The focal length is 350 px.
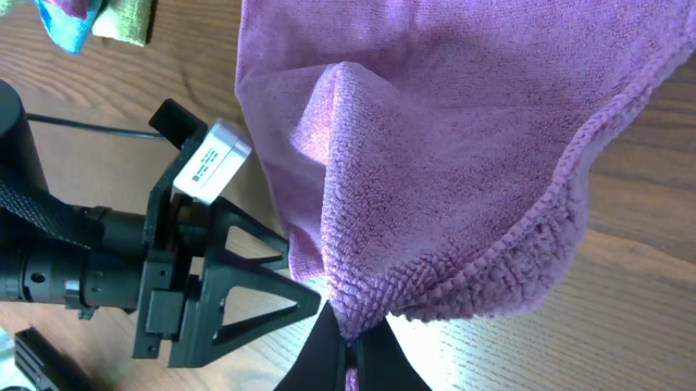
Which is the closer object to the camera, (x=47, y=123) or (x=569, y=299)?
(x=569, y=299)

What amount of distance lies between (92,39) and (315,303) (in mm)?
418

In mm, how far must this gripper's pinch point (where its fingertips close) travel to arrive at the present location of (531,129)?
145

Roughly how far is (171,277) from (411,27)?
200 millimetres

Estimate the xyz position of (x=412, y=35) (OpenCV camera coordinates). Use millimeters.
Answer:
(42, -99, 219)

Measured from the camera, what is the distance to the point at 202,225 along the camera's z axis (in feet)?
0.697

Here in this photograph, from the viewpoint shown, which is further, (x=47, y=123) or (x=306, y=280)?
(x=47, y=123)

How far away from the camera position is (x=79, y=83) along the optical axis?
434 millimetres

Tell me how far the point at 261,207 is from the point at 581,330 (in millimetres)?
240

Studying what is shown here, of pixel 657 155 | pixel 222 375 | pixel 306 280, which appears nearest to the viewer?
pixel 657 155

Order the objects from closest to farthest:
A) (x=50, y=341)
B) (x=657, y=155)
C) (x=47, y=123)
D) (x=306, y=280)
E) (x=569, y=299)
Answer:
(x=657, y=155)
(x=569, y=299)
(x=306, y=280)
(x=47, y=123)
(x=50, y=341)

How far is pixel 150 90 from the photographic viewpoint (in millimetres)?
366

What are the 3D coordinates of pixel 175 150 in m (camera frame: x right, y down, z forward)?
(-0.170, -0.044, 0.354)

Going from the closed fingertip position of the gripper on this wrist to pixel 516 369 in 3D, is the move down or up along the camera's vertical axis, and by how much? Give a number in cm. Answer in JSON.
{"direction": "down", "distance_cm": 7.3}

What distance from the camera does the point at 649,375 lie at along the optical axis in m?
0.182

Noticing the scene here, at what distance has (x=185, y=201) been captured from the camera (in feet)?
0.738

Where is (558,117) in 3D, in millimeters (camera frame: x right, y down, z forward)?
(109, -39, 179)

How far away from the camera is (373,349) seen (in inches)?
2.56

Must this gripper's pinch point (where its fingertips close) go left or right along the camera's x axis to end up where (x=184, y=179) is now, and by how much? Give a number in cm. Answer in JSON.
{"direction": "left", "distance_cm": 8.7}

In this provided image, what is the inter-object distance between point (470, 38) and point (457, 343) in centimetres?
19.0

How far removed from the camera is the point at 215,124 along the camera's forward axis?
0.196 m

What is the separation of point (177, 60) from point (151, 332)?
0.868ft

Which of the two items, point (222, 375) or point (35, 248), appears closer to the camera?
point (35, 248)

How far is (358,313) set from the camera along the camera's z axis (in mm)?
79

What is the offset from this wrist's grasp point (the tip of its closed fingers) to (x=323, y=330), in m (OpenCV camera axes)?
(-0.004, -0.006, -0.022)

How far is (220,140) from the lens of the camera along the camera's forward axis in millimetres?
190
